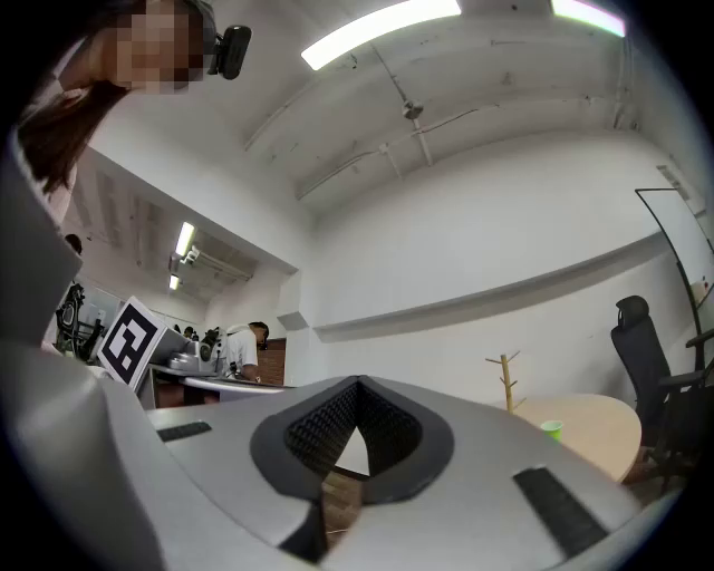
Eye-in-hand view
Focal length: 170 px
How much further away from here is the surface at (x=245, y=290) than the surface at (x=353, y=207)?
Options: 1.09 m | 3.70 m | 6.81 m | 2.01 m
1.09 m
Between the surface at (x=254, y=345) and the surface at (x=269, y=258), which is at greater depth?
Options: the surface at (x=269, y=258) | the surface at (x=254, y=345)
the surface at (x=269, y=258)
Is it more than 0.9 m from the camera to the surface at (x=418, y=167)?
Options: No | Yes
Yes
What depth does the camera see the surface at (x=431, y=359) at?
Options: 1.13 m | 1.60 m
1.13 m
What distance is the surface at (x=476, y=346) from the camera at?
Options: 0.63 m | 1.56 m | 0.99 m
0.99 m
